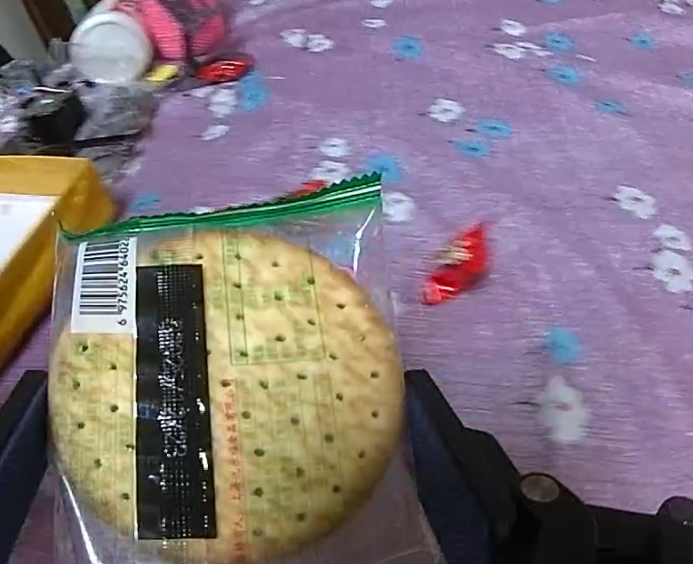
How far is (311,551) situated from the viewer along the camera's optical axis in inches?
3.69

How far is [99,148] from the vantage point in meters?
0.398

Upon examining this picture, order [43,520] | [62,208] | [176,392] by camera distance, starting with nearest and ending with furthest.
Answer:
[176,392] < [43,520] < [62,208]

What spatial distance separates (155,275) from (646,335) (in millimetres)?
201

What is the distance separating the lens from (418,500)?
0.102m

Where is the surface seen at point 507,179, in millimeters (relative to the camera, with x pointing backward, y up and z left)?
(-297, 55, -93)

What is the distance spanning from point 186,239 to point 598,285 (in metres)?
0.194

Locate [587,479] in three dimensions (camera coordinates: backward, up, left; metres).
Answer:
(-0.178, -0.072, -0.091)

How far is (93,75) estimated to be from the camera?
1.597 feet

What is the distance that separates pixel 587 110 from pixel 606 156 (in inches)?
1.89

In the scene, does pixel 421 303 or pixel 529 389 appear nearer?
pixel 529 389

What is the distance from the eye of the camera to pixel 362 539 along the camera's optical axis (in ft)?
0.318

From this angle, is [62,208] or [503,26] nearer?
[62,208]

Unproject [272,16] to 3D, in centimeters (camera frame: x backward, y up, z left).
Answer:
(-54.2, 28.8, 7.2)

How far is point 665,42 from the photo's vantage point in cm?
36.0

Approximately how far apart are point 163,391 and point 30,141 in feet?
1.384

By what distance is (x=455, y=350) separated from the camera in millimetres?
230

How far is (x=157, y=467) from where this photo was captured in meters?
0.094

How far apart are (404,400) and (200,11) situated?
1.537ft

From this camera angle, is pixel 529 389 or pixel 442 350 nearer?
pixel 529 389

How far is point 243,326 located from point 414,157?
0.784 ft

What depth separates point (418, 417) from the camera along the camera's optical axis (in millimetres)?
105

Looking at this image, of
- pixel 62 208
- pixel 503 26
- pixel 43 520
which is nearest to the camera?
pixel 43 520
